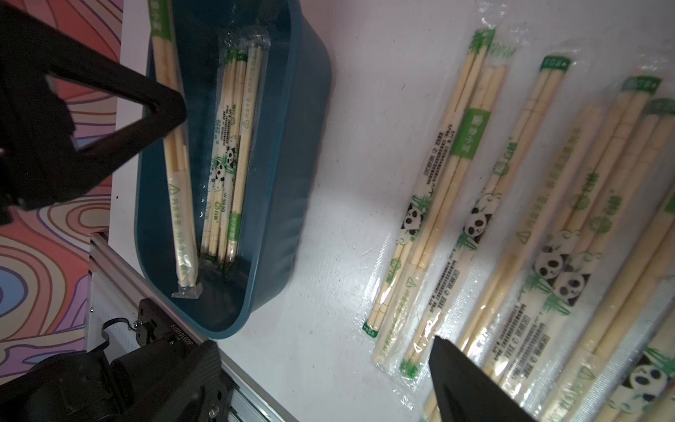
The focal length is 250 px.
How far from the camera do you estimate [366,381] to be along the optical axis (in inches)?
7.73

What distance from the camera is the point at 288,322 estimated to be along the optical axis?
23.2 cm

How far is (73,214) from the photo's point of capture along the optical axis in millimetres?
422

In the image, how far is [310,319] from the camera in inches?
8.67

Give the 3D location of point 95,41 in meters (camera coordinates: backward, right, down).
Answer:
(-0.392, -0.395, -0.258)

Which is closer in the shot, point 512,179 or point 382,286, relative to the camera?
point 512,179

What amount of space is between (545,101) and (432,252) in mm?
100

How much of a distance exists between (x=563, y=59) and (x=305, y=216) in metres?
0.187

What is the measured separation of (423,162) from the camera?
170 mm

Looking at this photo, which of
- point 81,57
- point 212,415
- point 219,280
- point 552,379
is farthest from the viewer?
point 219,280

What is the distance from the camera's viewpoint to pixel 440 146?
0.163 metres

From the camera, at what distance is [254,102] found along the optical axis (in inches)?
9.36

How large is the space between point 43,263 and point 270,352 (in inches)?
18.42

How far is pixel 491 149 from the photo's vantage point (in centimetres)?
15.1

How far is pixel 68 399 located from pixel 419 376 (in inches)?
12.34

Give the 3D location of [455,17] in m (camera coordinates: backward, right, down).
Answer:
(-0.159, 0.074, -0.114)

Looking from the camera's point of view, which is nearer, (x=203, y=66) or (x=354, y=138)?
(x=354, y=138)
